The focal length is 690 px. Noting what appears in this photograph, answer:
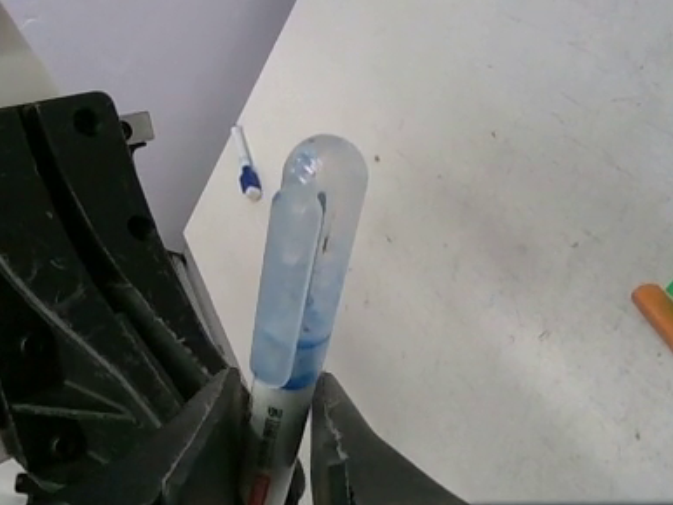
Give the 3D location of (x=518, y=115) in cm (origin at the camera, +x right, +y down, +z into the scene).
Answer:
(10.0, -7.5, 39.0)

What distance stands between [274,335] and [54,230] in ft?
0.272

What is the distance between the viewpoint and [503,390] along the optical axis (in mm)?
342

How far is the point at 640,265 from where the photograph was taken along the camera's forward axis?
304mm

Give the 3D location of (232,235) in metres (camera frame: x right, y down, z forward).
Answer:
(-0.099, -0.015, 0.647)

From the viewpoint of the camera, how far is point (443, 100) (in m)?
0.447

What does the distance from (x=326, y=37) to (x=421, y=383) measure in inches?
13.25

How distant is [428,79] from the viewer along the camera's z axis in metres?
0.467

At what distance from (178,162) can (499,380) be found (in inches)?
19.94

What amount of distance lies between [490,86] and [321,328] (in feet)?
1.101

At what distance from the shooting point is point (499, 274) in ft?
1.206

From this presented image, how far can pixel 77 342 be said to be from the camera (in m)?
0.155

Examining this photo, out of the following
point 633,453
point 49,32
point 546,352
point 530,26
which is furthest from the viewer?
point 49,32

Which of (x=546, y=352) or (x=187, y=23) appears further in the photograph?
(x=187, y=23)

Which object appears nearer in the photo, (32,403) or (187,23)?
(32,403)

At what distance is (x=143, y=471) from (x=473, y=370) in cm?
29.3

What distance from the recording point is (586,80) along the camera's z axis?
1.175ft

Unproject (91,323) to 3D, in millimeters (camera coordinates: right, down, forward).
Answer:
(-58, 17, 157)

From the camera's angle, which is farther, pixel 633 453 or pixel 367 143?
pixel 367 143

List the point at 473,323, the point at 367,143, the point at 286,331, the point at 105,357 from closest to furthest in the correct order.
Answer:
the point at 286,331
the point at 105,357
the point at 473,323
the point at 367,143

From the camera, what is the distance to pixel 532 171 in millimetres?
370

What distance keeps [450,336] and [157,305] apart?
0.244 meters

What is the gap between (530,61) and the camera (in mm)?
394
